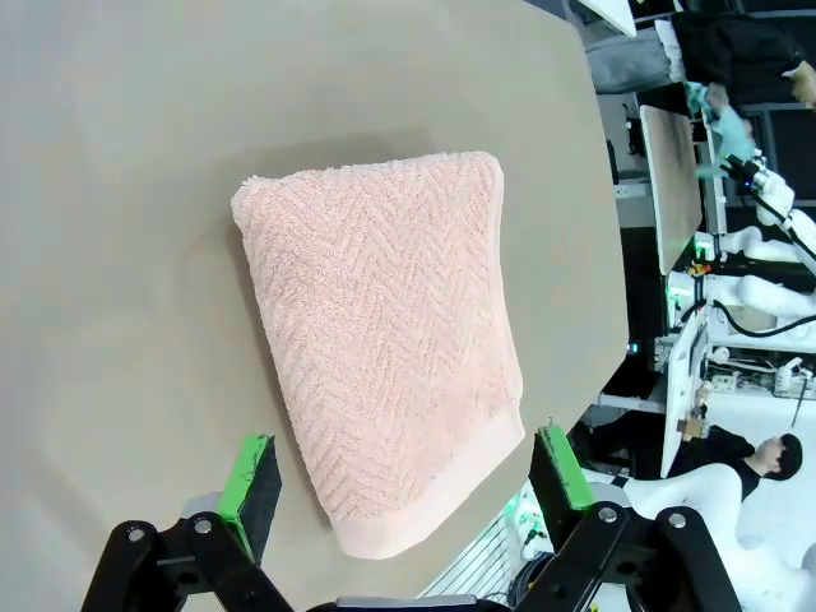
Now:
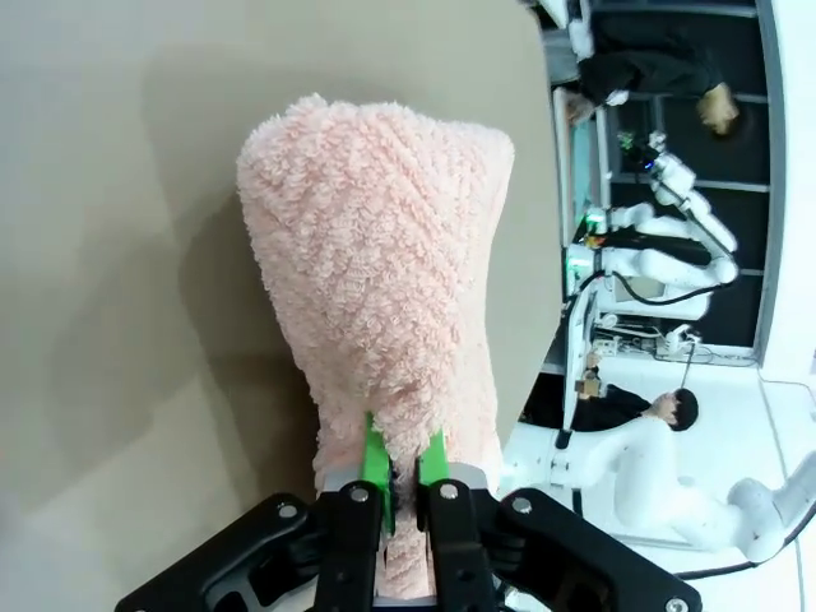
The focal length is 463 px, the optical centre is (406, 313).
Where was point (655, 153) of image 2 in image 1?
[755, 168]
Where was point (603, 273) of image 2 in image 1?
[705, 303]
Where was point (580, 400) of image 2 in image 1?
[683, 442]
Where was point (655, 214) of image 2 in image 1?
[764, 238]
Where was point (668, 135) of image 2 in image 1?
[780, 154]
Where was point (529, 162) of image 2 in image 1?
[557, 179]
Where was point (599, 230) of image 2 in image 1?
[708, 256]
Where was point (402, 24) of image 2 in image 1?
[307, 51]
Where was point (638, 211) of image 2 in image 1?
[746, 234]
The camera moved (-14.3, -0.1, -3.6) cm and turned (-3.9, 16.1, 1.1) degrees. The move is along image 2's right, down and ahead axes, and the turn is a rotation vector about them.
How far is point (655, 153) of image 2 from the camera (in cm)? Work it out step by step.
In image 1: (755, 168)
Lens distortion: too large to triangulate
Depth ≈ 166.1 cm
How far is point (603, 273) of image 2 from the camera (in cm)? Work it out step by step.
In image 1: (705, 303)
Lens distortion: too large to triangulate
Depth ≈ 177.4 cm
